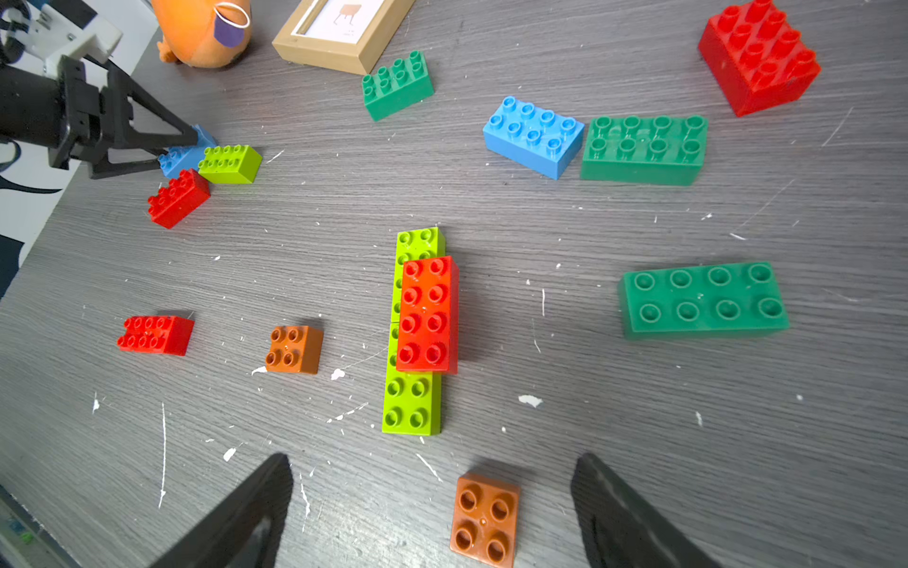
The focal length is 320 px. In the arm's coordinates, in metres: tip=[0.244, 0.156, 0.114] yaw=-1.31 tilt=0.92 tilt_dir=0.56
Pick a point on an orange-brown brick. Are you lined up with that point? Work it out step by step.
Orange-brown brick: at (294, 353)
Going straight down, the gripper lands at: (503, 449)
Error right in the image ≈ -0.141 m
Error up in the image ≈ 0.056 m
Image right, in the arm's axes = (cos(yaw), sin(yaw)) = (cos(-1.31), sin(-1.31)) = (0.258, -0.966)
Image up, in the arm's axes = (-sin(yaw), cos(yaw)) = (0.966, 0.258)
Move = error right * image right + error up * image up = -0.141 * (0.258, -0.966) + 0.056 * (0.966, 0.258) = (0.018, 0.151) m
Goal = tip + move = (0.244, 0.156) + (0.018, 0.151) = (0.262, 0.307) m
Length of the move = sqrt(0.018^2 + 0.151^2) = 0.152 m
Lined up (within 0.02 m)? 0.152 >= 0.02, so no
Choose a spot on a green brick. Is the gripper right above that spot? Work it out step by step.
Green brick: at (723, 300)
Going straight down, the gripper lands at: (503, 449)
Error right in the image ≈ 0.113 m
Error up in the image ≈ 0.064 m
Image right, in the arm's axes = (cos(yaw), sin(yaw)) = (cos(-1.31), sin(-1.31)) = (0.258, -0.966)
Image up, in the arm's axes = (-sin(yaw), cos(yaw)) = (0.966, 0.258)
Move = error right * image right + error up * image up = 0.113 * (0.258, -0.966) + 0.064 * (0.966, 0.258) = (0.091, -0.093) m
Goal = tip + move = (0.244, 0.156) + (0.091, -0.093) = (0.335, 0.063) m
Length of the move = sqrt(0.091^2 + (-0.093)^2) = 0.130 m
Lined up (within 0.02 m)? 0.130 >= 0.02, so no
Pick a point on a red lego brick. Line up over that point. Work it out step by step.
Red lego brick: at (764, 67)
Going straight down, the gripper lands at: (503, 449)
Error right in the image ≈ 0.164 m
Error up in the image ≈ 0.186 m
Image right, in the arm's axes = (cos(yaw), sin(yaw)) = (cos(-1.31), sin(-1.31)) = (0.258, -0.966)
Image up, in the arm's axes = (-sin(yaw), cos(yaw)) = (0.966, 0.258)
Move = error right * image right + error up * image up = 0.164 * (0.258, -0.966) + 0.186 * (0.966, 0.258) = (0.222, -0.110) m
Goal = tip + move = (0.244, 0.156) + (0.222, -0.110) = (0.466, 0.046) m
Length of the move = sqrt(0.222^2 + (-0.110)^2) = 0.248 m
Lined up to begin with (within 0.02 m)? 0.248 >= 0.02, so no
